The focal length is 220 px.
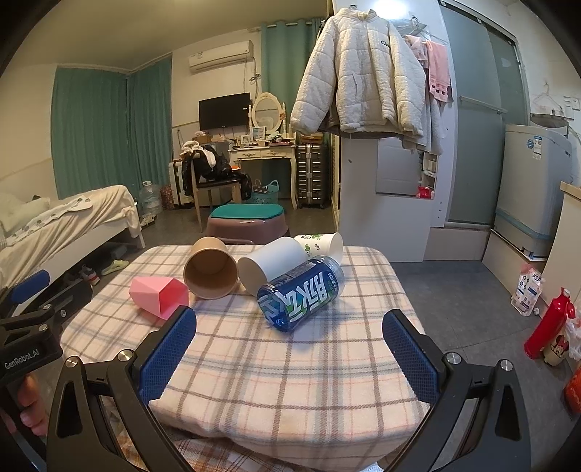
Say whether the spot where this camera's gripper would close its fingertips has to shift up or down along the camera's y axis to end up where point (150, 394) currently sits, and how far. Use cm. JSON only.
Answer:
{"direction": "down", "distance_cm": 1.9}

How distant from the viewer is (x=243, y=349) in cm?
25.2

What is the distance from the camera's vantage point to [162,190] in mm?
2658

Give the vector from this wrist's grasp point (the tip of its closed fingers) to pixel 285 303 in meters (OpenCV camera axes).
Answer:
(-0.007, 0.030, 0.116)

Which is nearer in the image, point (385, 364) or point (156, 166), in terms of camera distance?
point (385, 364)

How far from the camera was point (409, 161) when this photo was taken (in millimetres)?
1261

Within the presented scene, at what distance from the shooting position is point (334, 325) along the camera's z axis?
0.928 feet

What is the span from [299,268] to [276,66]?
288.8 cm

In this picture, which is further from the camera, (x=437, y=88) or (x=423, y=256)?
(x=423, y=256)

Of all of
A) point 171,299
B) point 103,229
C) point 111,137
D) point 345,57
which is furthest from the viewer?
point 111,137

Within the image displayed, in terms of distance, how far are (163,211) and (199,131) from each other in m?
1.15

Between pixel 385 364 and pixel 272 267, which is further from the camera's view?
pixel 272 267

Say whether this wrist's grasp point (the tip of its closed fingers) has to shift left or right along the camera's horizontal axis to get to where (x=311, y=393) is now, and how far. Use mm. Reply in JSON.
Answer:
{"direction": "right", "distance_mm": 20}

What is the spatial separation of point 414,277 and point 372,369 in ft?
3.98

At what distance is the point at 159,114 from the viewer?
2.56m

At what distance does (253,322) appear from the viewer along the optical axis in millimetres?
296

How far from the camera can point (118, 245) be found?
1565mm

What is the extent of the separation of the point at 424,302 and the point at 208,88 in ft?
10.73

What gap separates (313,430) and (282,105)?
280.7 cm

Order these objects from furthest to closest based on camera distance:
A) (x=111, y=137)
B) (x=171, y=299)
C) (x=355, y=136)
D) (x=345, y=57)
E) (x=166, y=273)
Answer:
(x=111, y=137), (x=355, y=136), (x=345, y=57), (x=166, y=273), (x=171, y=299)

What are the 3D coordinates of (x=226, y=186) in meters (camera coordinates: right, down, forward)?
(-0.552, -0.493, 1.831)

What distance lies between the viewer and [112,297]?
325mm

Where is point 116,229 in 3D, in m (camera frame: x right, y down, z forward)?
(-1.348, -0.108, 1.339)

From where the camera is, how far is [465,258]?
4.280ft

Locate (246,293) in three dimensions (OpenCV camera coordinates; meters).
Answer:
(-0.073, 0.081, 0.355)

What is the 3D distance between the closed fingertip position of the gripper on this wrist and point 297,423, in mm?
137

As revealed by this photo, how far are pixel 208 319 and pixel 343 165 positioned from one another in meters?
1.09
